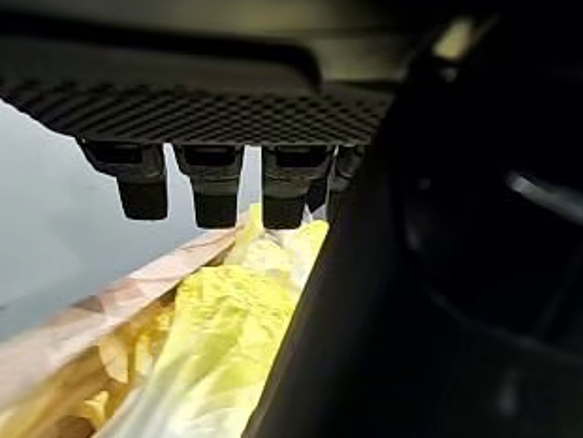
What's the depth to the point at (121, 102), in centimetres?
7.9
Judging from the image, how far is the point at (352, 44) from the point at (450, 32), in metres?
0.009
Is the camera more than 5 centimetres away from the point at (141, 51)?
Yes
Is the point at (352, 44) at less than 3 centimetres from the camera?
No
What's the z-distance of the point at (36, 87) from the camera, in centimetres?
7.6
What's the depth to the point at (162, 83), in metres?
0.072
